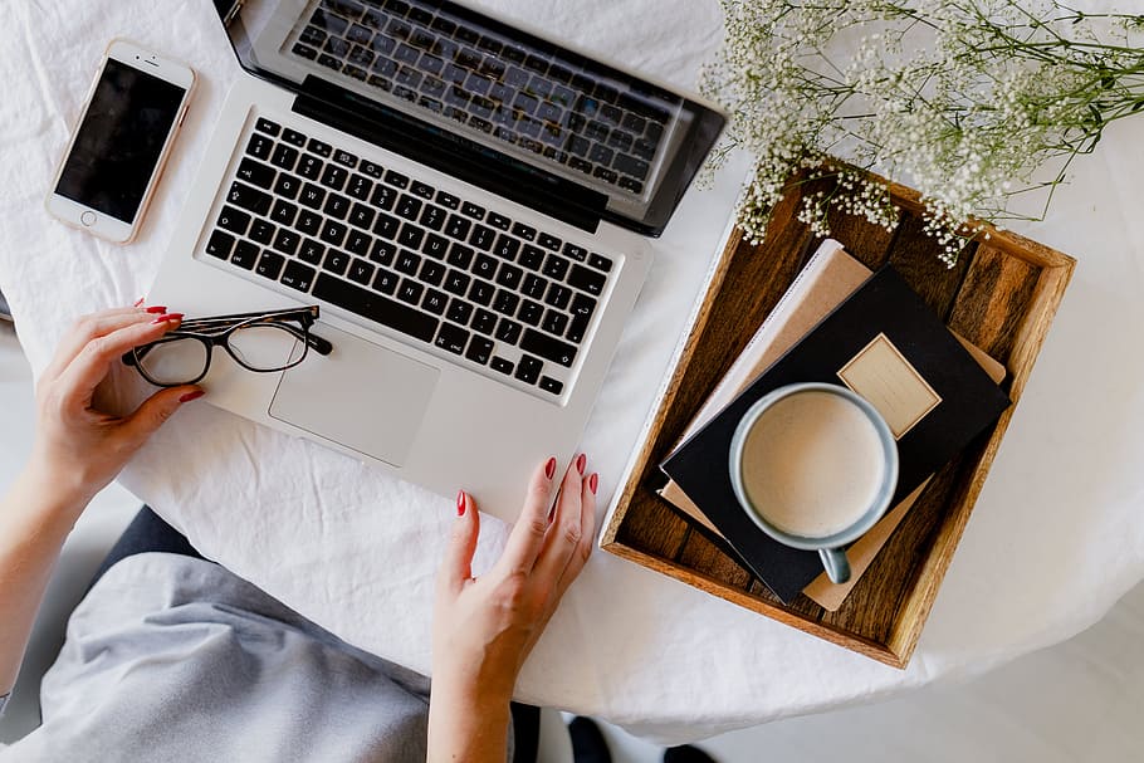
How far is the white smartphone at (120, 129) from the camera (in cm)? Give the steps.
Edge pixels: (157, 54), (86, 232)
Actual size across the line of sight ≈ 18.5 cm
Size in the image = sqrt((157 - 86)^2 + (232 - 54)^2) = 192 px
Focal length ≈ 840 px
Distance = focal length * actual size / size in the image = 840 * 18.5 / 192 = 80.9 cm
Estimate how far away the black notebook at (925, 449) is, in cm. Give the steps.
Edge pixels: (723, 541), (956, 337)
Actual size across the line of sight ≈ 26.5 cm
Size in the image = sqrt((956 - 723)^2 + (541 - 337)^2) = 310 px
Distance = focal length * actual size / size in the image = 840 * 26.5 / 310 = 71.8 cm
